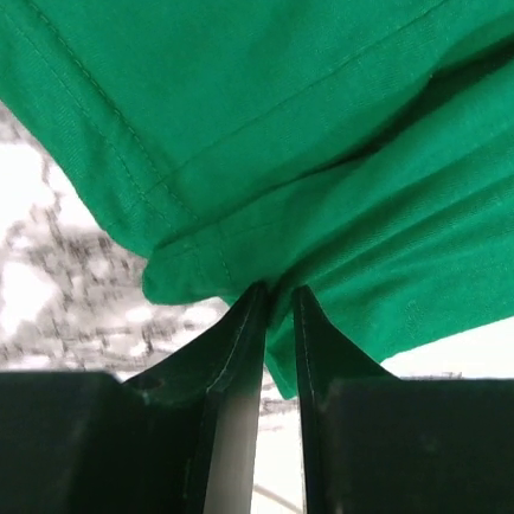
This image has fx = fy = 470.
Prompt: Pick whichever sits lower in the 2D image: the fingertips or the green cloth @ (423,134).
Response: The fingertips

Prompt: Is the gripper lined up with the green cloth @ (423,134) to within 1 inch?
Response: No

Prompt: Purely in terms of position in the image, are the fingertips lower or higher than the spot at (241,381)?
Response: Higher

